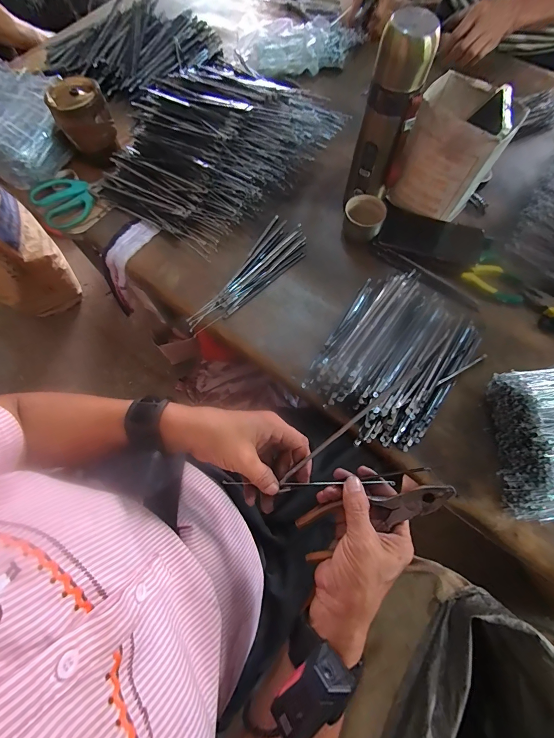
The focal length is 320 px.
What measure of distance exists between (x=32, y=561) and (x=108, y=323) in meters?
1.180

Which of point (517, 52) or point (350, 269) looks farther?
point (517, 52)

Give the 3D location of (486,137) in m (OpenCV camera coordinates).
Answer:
(0.263, -0.291, 0.406)

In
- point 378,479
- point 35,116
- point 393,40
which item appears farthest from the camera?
point 35,116

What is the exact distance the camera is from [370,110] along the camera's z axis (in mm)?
422

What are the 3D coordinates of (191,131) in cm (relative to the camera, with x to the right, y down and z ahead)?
(-13.9, -38.4, 52.3)

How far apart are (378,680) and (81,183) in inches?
37.07

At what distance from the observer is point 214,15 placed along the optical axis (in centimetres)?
75.5

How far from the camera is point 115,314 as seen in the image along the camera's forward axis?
1206 millimetres

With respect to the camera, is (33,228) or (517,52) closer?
(517,52)

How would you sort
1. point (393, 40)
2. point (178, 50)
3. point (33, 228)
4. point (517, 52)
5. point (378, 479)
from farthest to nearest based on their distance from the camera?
point (33, 228)
point (517, 52)
point (178, 50)
point (393, 40)
point (378, 479)

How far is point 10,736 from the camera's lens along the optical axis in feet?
0.444

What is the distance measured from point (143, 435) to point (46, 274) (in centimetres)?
110.3

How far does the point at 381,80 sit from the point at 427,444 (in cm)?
45.9

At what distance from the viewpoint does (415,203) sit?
0.533 meters

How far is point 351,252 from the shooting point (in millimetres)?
545

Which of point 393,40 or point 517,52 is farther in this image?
point 517,52

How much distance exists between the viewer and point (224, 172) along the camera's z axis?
0.515 metres

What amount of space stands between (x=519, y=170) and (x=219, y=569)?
0.818 m

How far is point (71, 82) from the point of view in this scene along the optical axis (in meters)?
0.535

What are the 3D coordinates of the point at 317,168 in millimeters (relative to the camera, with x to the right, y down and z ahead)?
(73, -367, 592)

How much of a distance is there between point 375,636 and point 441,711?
0.134 m

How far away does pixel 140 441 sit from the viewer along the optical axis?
0.305 metres
